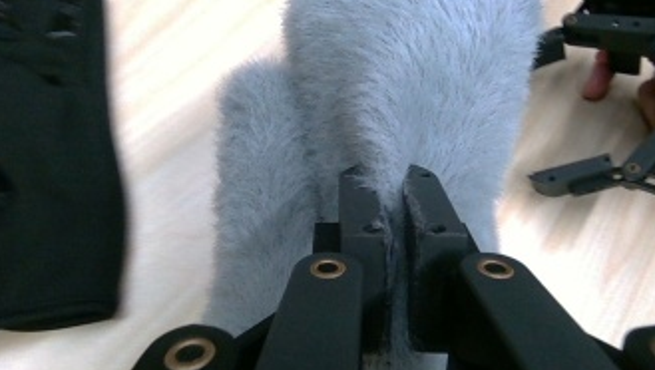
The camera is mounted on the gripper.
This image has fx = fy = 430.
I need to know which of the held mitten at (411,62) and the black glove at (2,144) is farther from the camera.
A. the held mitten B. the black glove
B.

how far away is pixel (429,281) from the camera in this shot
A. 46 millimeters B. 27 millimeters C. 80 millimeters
C.

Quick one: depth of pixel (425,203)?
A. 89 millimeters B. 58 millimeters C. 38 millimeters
A.

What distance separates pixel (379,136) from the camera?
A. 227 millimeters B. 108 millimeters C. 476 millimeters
B.

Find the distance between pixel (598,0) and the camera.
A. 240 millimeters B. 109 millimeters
A.

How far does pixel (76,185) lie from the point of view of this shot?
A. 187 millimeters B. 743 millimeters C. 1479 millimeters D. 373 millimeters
A.

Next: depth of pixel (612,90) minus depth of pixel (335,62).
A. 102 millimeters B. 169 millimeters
B.

